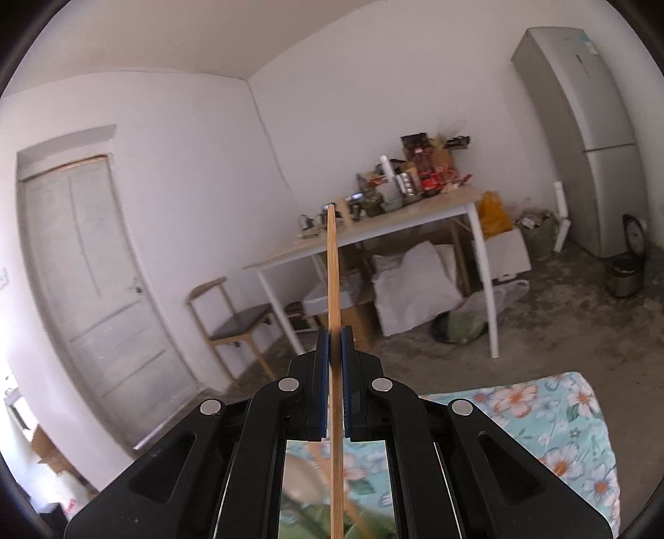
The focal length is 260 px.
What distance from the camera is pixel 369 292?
1472 millimetres

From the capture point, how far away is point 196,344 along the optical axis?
1491 millimetres

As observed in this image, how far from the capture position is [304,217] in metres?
1.794

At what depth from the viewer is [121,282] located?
123.4cm

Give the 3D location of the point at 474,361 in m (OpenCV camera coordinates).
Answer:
(0.612, 0.398, 0.985)

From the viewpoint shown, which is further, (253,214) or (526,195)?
(253,214)

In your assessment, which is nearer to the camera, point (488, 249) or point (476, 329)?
point (476, 329)

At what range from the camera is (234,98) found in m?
2.066

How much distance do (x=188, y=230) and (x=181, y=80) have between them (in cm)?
157.3

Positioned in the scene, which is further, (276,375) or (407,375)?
(276,375)

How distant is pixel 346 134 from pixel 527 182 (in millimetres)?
1584

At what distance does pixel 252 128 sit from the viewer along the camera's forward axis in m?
2.233

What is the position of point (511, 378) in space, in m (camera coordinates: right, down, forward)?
(0.687, 0.421, 0.786)

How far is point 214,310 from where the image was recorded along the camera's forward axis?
159.0cm

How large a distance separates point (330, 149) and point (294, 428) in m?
2.381

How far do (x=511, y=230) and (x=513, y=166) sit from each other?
577mm

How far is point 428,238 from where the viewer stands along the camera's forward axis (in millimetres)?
1621

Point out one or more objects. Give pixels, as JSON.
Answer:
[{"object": "grey fridge", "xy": [589, 137]}, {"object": "single wooden chopstick", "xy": [333, 270]}, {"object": "door", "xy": [96, 270]}]
